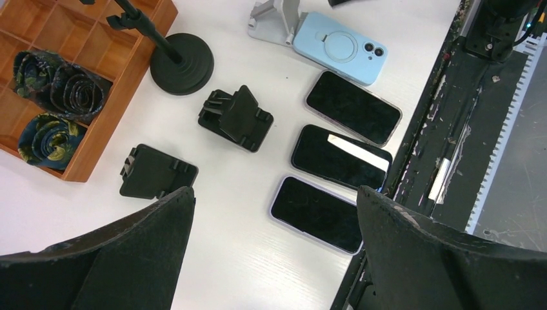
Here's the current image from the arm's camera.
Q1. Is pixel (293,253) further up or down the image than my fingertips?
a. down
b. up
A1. a

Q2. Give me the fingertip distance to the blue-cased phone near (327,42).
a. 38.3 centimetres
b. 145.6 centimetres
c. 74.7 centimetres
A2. a

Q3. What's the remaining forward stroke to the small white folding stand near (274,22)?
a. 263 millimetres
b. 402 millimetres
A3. b

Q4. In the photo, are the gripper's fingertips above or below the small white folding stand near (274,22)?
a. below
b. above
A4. a

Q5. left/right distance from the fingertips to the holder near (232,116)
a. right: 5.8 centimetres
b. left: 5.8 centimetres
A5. b

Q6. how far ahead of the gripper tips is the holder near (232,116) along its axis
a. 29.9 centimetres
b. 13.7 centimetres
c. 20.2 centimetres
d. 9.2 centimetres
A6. c

